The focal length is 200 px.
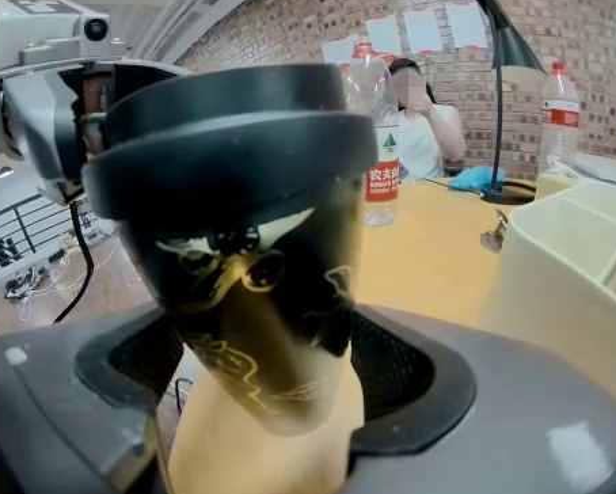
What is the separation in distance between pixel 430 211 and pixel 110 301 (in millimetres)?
1941

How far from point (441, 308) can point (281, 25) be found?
82.87 inches

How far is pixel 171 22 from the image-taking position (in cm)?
111.3

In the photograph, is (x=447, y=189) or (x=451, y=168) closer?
(x=447, y=189)

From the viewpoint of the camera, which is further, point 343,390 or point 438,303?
point 438,303

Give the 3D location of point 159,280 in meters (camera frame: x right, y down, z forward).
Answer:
(-0.054, 0.015, 0.065)

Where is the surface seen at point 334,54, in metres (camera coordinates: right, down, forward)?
(0.261, -1.365, 1.114)

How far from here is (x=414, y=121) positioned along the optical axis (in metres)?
0.868

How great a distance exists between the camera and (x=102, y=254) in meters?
1.758

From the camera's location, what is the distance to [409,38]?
853mm

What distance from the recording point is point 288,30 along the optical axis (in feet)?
3.647

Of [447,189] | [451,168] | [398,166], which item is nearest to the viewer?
[398,166]

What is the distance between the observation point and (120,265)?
1561mm

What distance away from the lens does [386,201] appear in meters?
0.341

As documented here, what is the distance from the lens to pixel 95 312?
3.402 ft

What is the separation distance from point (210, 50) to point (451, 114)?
2.498m

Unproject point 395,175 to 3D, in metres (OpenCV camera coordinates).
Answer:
(0.149, -0.113, 0.324)

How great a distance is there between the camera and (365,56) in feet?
0.776

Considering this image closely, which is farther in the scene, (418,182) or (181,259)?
(418,182)

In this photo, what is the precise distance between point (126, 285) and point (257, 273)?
1939 millimetres

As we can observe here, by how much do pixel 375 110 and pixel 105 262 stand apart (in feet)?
8.794

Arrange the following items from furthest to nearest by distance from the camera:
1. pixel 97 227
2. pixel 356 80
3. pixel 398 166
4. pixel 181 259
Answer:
1. pixel 97 227
2. pixel 398 166
3. pixel 356 80
4. pixel 181 259

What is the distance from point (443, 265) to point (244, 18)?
2440 millimetres
